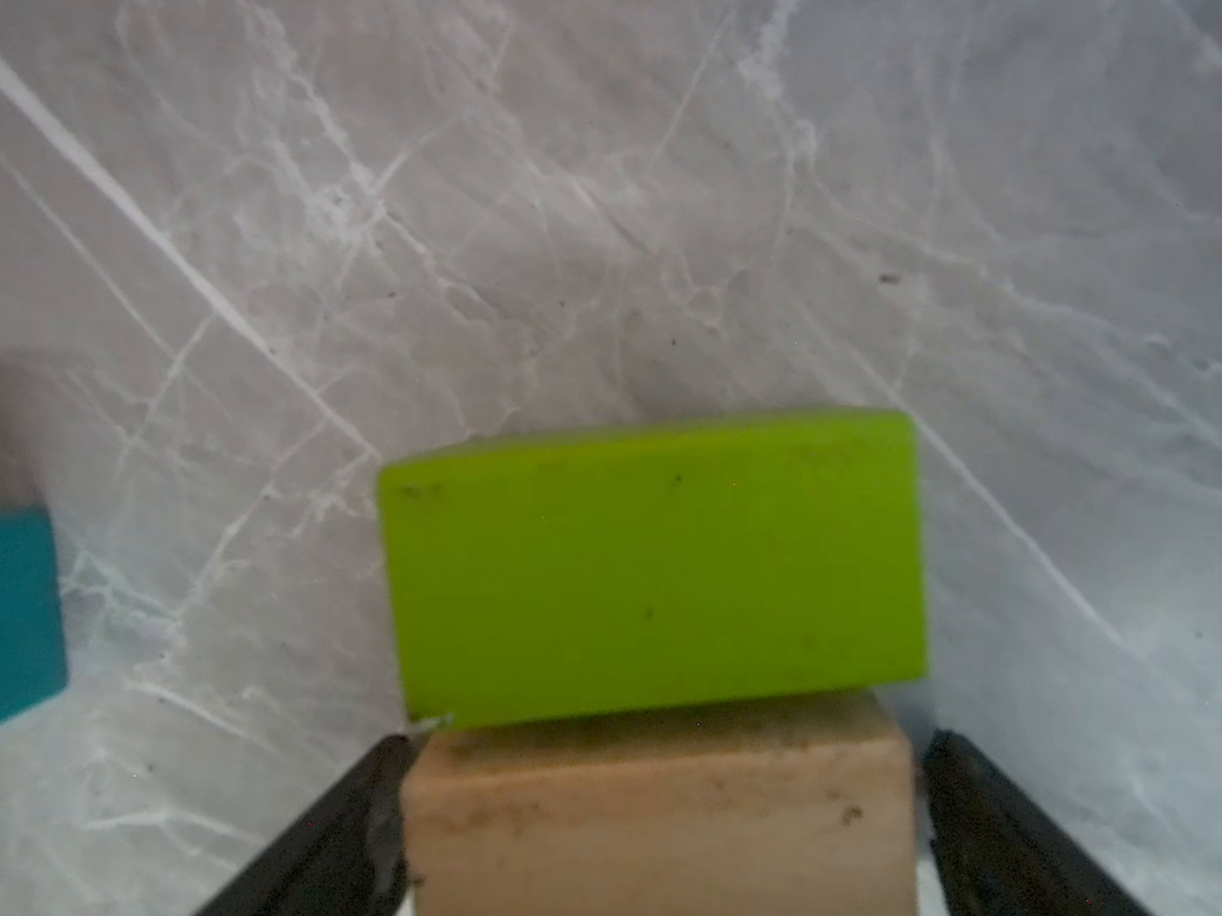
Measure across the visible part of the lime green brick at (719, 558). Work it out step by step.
Physical span ~ 5.9 cm
Edge pixels: (390, 593), (919, 538)
Apparent span = sqrt((919 - 390)**2 + (593 - 538)**2) = 532 px
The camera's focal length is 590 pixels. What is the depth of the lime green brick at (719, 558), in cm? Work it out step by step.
Depth = focal length * physical span / apparent span = 590 * 5.9 / 532 = 6.5 cm
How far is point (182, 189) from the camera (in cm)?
9.2
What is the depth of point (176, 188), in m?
0.092
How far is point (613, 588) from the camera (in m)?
0.066
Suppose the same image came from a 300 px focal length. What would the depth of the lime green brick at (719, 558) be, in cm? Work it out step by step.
Depth = focal length * physical span / apparent span = 300 * 5.9 / 532 = 3.3 cm
